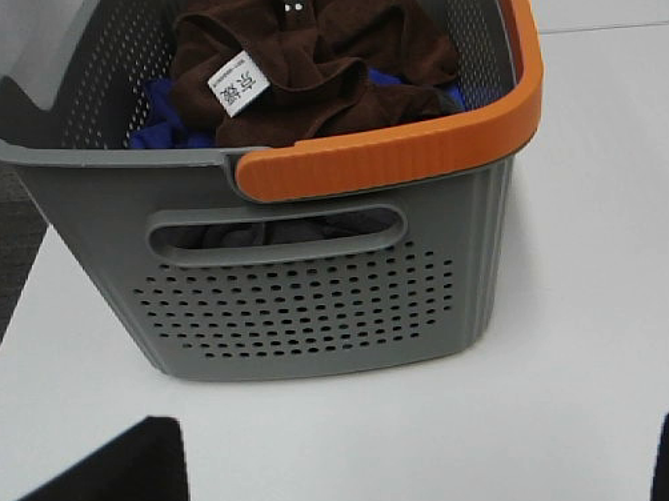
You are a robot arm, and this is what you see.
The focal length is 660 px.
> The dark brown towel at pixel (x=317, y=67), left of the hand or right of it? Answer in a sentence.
The answer is left.
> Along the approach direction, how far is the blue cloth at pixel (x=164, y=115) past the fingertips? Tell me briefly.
0.397 m more.
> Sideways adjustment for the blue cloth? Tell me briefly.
Just about 0.180 m to the left.
